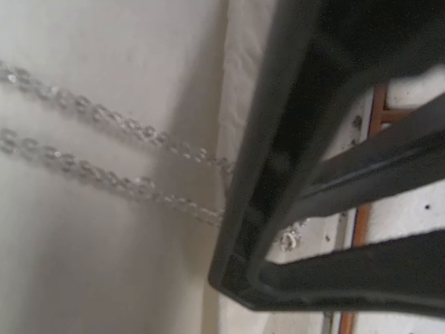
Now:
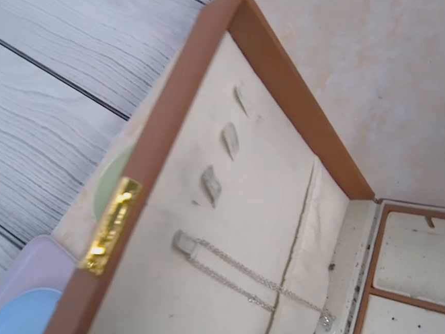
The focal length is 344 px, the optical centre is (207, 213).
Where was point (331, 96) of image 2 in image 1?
out of view
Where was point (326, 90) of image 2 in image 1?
out of view
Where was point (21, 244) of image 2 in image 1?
out of view
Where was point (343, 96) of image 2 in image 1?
out of view
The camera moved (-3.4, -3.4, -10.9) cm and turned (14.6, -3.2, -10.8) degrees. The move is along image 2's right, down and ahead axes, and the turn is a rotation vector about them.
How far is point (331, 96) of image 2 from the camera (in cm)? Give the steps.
Match in image 1: out of view, so can't triangulate
Depth by eye ~ 36.7 cm
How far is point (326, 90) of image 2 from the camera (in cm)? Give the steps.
Match in image 1: out of view, so can't triangulate
Depth by eye ~ 37.3 cm
